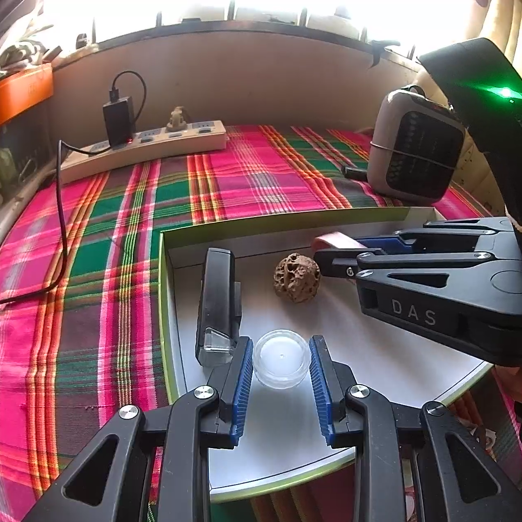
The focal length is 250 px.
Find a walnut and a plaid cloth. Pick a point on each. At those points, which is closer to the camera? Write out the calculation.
Walnut: pixel (296, 276), depth ≈ 14.4 cm
Plaid cloth: pixel (85, 352), depth ≈ 12.0 cm
Comparison: 12.0 < 14.4
Closer to the camera: plaid cloth
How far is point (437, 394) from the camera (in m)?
0.128
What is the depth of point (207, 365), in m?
0.124
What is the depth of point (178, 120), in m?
0.291
